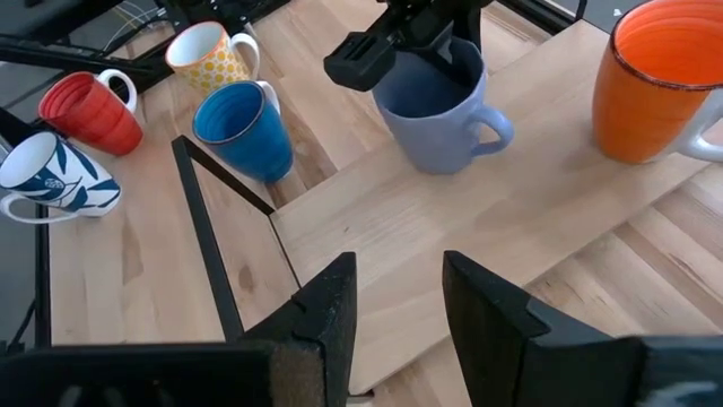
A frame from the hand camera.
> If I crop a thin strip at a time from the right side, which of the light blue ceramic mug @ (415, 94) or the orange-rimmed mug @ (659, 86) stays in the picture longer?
the light blue ceramic mug
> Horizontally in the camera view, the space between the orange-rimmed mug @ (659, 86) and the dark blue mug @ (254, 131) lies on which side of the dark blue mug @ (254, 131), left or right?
right
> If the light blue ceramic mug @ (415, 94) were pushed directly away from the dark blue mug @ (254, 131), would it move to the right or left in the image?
right
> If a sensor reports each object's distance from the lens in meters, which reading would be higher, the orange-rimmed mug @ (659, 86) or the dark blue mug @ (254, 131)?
the dark blue mug
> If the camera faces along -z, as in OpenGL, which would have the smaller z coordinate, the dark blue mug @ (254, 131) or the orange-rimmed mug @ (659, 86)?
the dark blue mug
